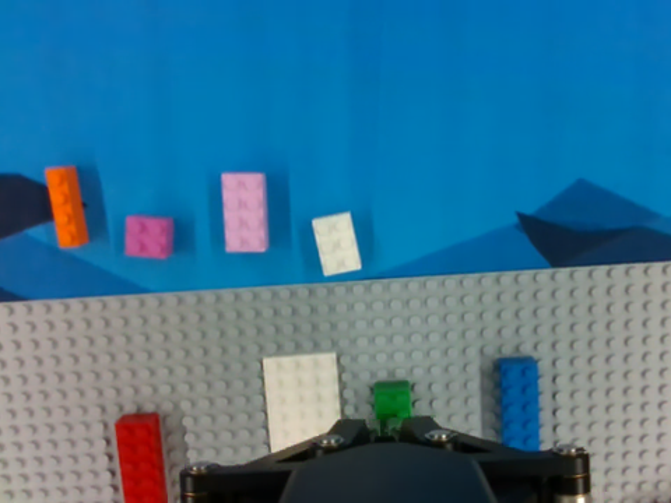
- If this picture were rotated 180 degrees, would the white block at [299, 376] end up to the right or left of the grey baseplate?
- right
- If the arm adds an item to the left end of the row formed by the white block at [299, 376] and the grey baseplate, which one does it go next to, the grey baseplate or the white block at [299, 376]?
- the white block
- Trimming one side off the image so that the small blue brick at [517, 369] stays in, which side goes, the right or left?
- left
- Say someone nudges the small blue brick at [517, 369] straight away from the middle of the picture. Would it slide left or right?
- right
